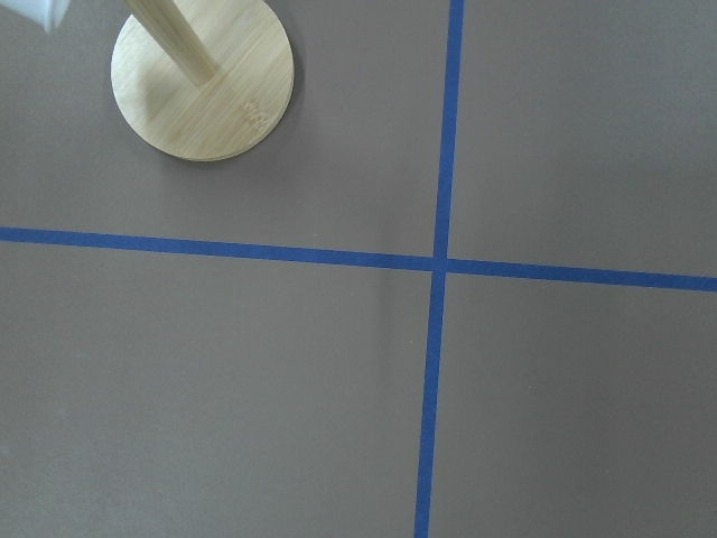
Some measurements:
Input: What distance separates pixel (x=599, y=161) from pixel (x=6, y=197) in inches? Number only.
Output: 16.6
Input: What distance separates pixel (x=471, y=220) from pixel (x=387, y=438) in inches? Number only.
Output: 6.5
Input: What distance separates pixel (x=58, y=453) from pixel (x=388, y=220) in inches? Number only.
Output: 11.3
Input: Estimate the camera's range to pixel (x=471, y=220). In inches, please. Number only.
Output: 14.4
